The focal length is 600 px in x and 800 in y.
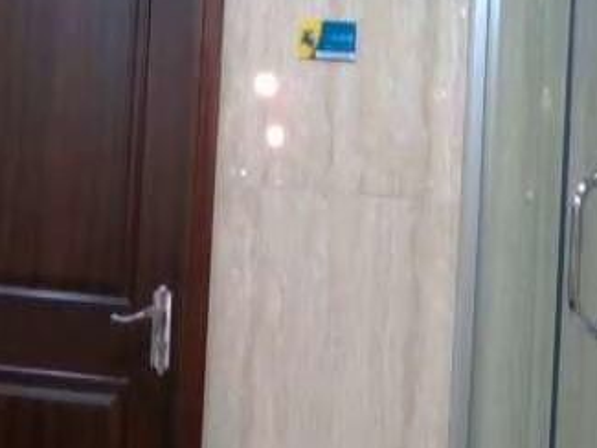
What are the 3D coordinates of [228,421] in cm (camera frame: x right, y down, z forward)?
(-14.7, 31.0, 121.1)

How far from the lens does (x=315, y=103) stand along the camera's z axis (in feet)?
4.227

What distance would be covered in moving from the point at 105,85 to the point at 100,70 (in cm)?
3.0

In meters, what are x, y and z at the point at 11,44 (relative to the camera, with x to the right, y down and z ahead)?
(-0.683, -0.321, 1.369)

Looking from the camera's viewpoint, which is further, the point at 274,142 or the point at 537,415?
the point at 274,142

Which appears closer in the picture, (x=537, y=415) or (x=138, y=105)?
(x=537, y=415)

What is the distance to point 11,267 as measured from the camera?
131.5 centimetres

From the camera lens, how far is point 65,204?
1.337 metres

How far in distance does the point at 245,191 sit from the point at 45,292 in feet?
1.657

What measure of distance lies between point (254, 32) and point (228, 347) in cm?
51.1

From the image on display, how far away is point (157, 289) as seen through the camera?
4.354ft

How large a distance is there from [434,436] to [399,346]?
156 mm

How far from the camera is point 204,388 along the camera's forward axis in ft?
3.967

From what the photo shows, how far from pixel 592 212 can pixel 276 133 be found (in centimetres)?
64.1

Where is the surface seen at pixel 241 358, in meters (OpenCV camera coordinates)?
(-0.121, 0.212, 1.225)

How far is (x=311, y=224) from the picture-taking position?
1262 mm

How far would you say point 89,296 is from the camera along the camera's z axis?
1.317 meters

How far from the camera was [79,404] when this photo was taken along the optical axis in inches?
50.86

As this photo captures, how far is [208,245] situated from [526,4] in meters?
0.742

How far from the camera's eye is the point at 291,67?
1.294 m
